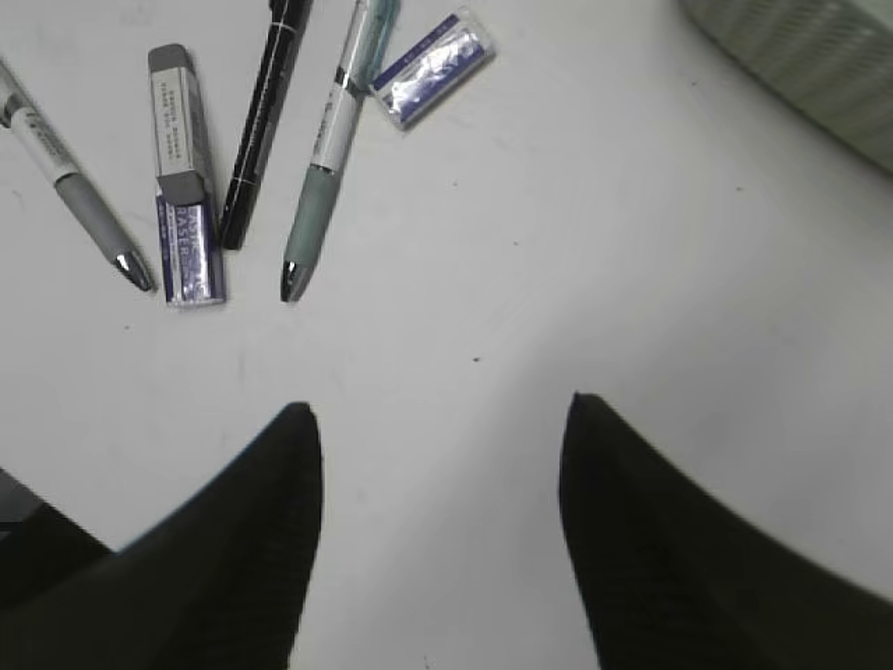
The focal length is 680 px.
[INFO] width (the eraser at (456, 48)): 0.022m
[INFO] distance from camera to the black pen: 0.269m
